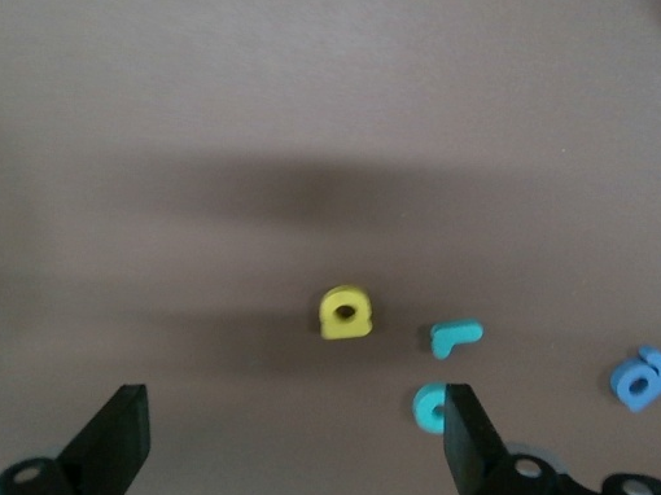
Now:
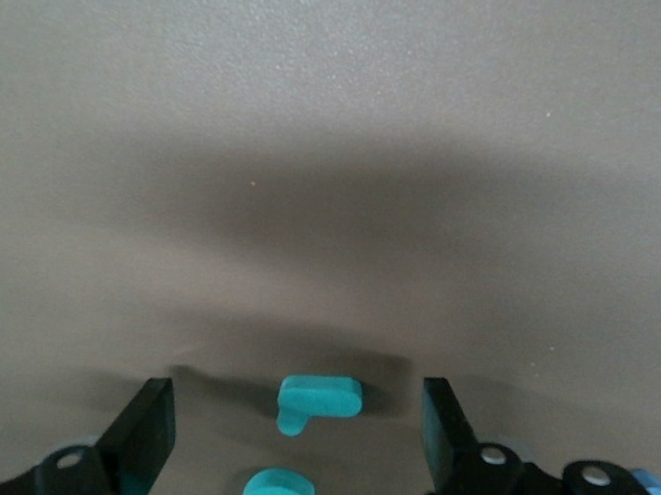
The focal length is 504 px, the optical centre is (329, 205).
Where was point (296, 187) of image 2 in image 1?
[427, 211]
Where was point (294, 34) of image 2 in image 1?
[418, 125]
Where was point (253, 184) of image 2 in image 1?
[403, 213]
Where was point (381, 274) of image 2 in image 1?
[481, 253]
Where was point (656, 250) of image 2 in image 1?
[634, 214]
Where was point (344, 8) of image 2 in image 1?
[444, 107]
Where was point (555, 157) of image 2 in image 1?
[571, 171]
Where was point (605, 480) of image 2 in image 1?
on the gripper
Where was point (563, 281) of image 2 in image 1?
[585, 240]
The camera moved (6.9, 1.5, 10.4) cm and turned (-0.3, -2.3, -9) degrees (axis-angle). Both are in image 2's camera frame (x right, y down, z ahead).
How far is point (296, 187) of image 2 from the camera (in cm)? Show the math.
Same point in image 1: (427, 211)
Lens distortion: small
Without the rotation = (427, 211) rotated by (0.3, 2.3, 9) degrees = (446, 225)
Parallax in x = 446 - 296 = 150 px
Pixels from centre = 446 - 329 = 117 px
Depth = (focal length · move right - pixels from centre · move ahead) / parallax = (504 · 6.9 - 117 · 10.4) / 150 = (3477.6 - 1216.8) / 150 = 2260.8 / 150 = 15.1 cm
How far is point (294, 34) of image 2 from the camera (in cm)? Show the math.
Same point in image 1: (418, 125)
Lens distortion: small
Without the rotation = (418, 125) rotated by (0.3, 2.3, 9) degrees = (451, 138)
Parallax in x = 451 - 294 = 157 px
Pixels from centre = 451 - 329 = 122 px
Depth = (focal length · move right - pixels from centre · move ahead) / parallax = (504 · 6.9 - 122 · 10.4) / 157 = (3477.6 - 1268.8) / 157 = 2208.8 / 157 = 14.1 cm
